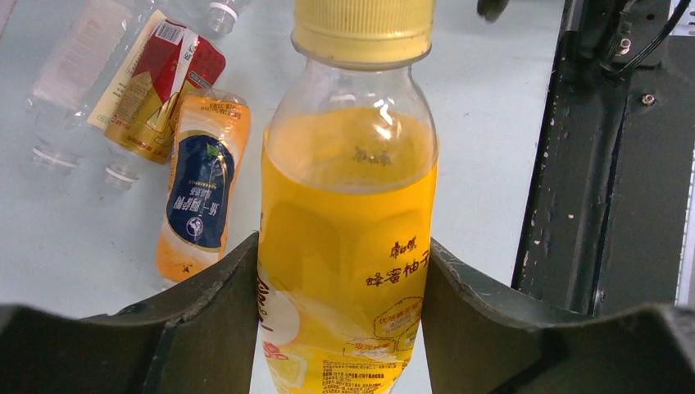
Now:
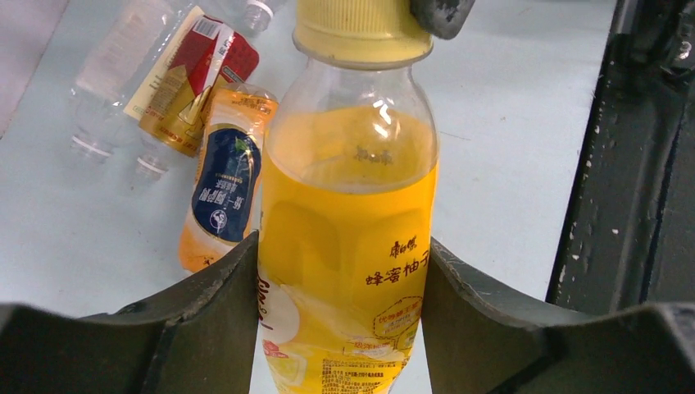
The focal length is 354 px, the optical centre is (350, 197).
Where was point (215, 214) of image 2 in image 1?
[192, 222]
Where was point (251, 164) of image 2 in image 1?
[224, 170]
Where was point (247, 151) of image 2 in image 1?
[219, 157]
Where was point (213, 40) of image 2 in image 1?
[177, 45]
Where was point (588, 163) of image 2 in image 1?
[545, 154]
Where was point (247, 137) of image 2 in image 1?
[219, 143]
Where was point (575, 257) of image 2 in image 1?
[537, 242]
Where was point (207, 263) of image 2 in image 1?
[188, 270]
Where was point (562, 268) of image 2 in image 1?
[525, 254]
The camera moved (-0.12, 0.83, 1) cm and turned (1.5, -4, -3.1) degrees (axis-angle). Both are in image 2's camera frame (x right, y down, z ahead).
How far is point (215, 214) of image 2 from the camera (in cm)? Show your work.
Same point in image 1: (192, 222)
Lens distortion: small
With the camera's turn undone = (192, 222) rotated by (-1.5, 4, 3.1) degrees = (219, 223)
Shift in y = 223 - 214 = 9 px, too small to triangulate
Depth by eye ≈ 31.8 cm
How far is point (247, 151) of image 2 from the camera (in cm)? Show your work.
Same point in image 1: (219, 157)
Lens distortion: small
With the camera's turn undone = (219, 157) rotated by (-1.5, 4, 3.1) degrees = (249, 161)
Shift in y = 161 - 151 = 10 px
Pixels from centre = 161 - 197 = -36 px
Depth = (focal length × move down - pixels from centre × move ahead) / shift = (354 × 0.83 - (-36) × 1) / 10 = (293.82 - (-36)) / 10 = 329.82 / 10 = 33.0 cm
